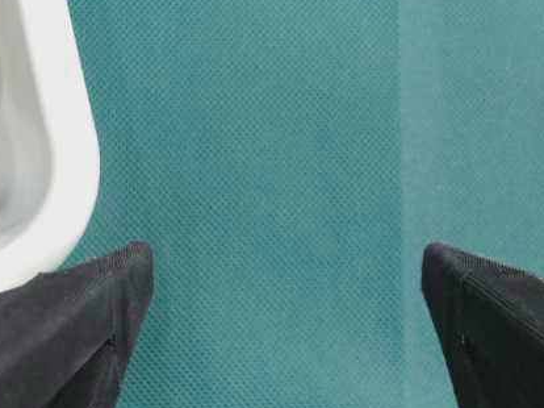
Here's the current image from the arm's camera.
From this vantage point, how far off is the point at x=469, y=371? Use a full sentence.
The point at x=469, y=371 lies at roughly 5.4in from the camera.
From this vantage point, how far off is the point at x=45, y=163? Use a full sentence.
The point at x=45, y=163 lies at roughly 7.3in from the camera.
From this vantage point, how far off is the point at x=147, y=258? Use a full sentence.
The point at x=147, y=258 lies at roughly 6.4in from the camera.
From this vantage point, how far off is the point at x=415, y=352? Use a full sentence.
The point at x=415, y=352 lies at roughly 8.7in from the camera.
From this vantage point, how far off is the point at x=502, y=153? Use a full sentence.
The point at x=502, y=153 lies at roughly 9.1in from the camera.
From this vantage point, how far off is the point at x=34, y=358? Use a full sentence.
The point at x=34, y=358 lies at roughly 4.3in from the camera.
